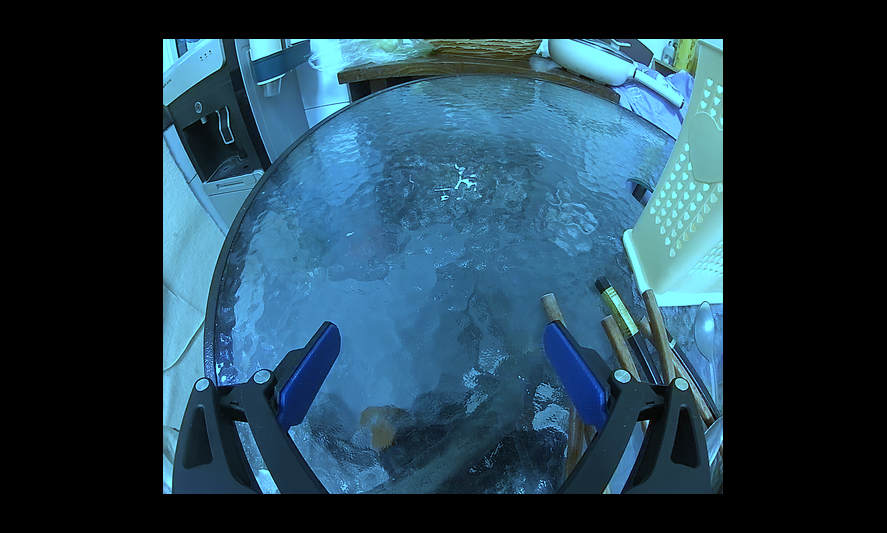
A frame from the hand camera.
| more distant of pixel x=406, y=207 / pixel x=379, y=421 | pixel x=406, y=207 |
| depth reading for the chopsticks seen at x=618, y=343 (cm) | 10.5 |
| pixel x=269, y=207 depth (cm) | 17.0 |
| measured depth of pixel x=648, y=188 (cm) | 19.0 |
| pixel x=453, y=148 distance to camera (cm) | 21.1 |
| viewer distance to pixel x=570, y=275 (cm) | 13.8 |
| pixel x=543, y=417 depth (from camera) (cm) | 9.6 |
